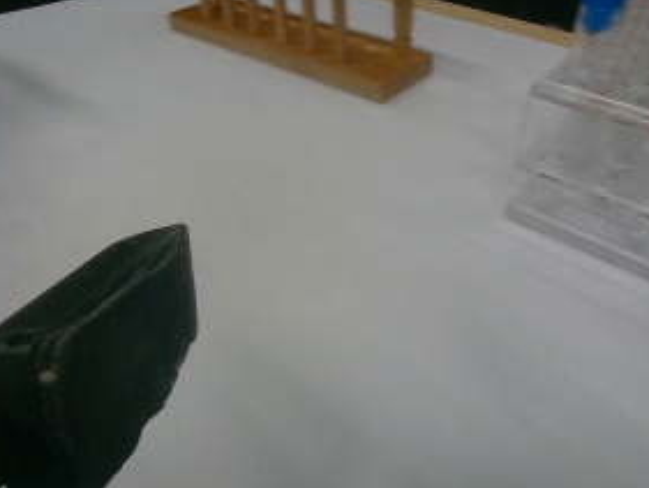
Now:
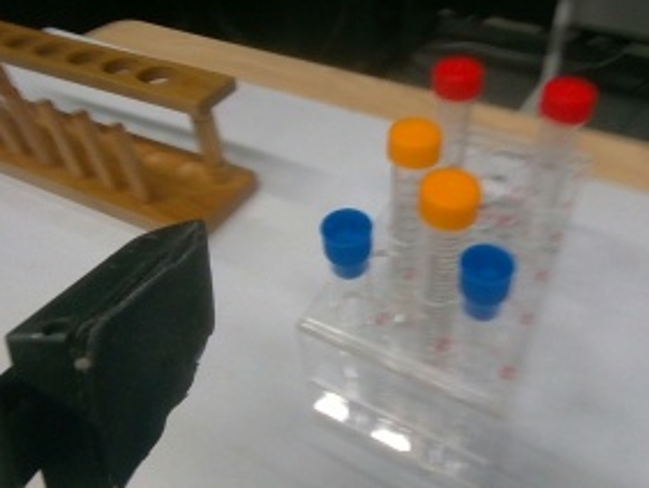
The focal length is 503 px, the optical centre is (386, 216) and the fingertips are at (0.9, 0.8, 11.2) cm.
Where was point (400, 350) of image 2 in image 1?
[625, 103]
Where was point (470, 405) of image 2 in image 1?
out of view
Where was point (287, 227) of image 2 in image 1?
[461, 98]
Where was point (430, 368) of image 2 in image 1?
out of view
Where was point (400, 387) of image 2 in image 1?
[618, 141]
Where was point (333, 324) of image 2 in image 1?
[566, 85]
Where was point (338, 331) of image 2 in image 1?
[570, 89]
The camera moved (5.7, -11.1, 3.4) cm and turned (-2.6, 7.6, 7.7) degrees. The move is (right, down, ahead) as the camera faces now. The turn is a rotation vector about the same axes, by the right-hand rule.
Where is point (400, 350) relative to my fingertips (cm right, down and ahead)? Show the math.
Match in image 1: (625, 103)
Lens distortion: small
With the camera's turn undone = (625, 103) rotated by (2.6, -7.6, -7.7) degrees = (532, 59)
Parallax in y = 59 − 350 = -291 px
Pixels from centre = 59 − 216 = -157 px
Depth = (focal length × move down − pixels from centre × move ahead) ÷ parallax = (503 × (-11.1) − (-157) × 3.4) ÷ (-291) = (-5583.3 − (-533.8)) ÷ (-291) = -5049.5 ÷ (-291) = 17.4 cm
Right of the camera = (x − centre x) × depth ÷ focal length = (400 − 386) × 17.4 ÷ 503 = 0.5 cm
Down from the camera = (y − centre y) × depth ÷ focal length = (350 − 216) × 17.4 ÷ 503 = 4.6 cm
Offset = (right, down, depth) − fingertips = (0.5, 4.6, 17.4) − (0.9, 0.8, 11.2) = (-0.4, 3.8, 6.2) cm
Between the fingers? no
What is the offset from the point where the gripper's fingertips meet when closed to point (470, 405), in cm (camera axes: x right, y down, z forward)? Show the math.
Match in image 1: out of view, so can't triangulate
Estimated depth ≈ 16.4 cm
Right of the camera = (x − centre x) × depth ÷ focal length = (470 − 386) × 16.4 ÷ 503 = 2.7 cm
Down from the camera = (y − centre y) × depth ÷ focal length = (405 − 216) × 16.4 ÷ 503 = 6.2 cm
Offset = (right, down, depth) − fingertips = (2.7, 6.2, 16.4) − (0.9, 0.8, 11.2) = (1.8, 5.4, 5.2) cm
Between the fingers? no
